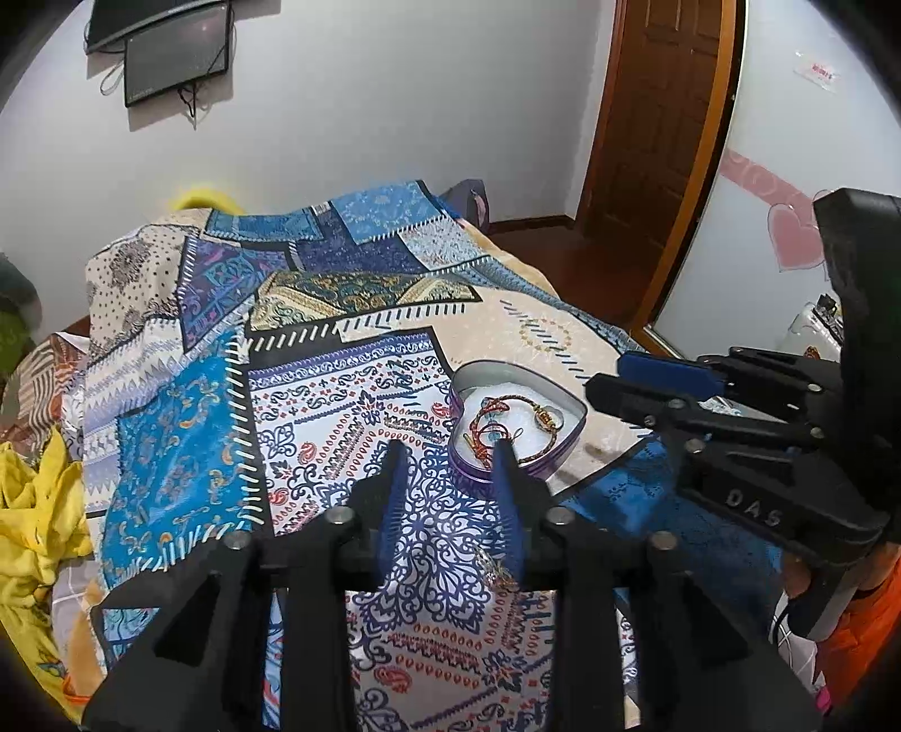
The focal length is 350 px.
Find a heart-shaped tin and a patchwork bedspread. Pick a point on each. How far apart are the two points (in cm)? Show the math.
Heart-shaped tin: at (569, 402), depth: about 23.9 cm
Patchwork bedspread: at (349, 406), depth: about 25.2 cm
Difference in the image plane: about 16.2 cm
Depth difference = 25.2 - 23.9 = 1.3 cm
Distance = sqrt(difference in the image plane^2 + depth difference^2) = sqrt(16.2^2 + 1.3^2) = 16.3 cm
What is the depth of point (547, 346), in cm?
32.3
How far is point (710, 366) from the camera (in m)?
0.139
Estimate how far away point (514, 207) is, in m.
1.833
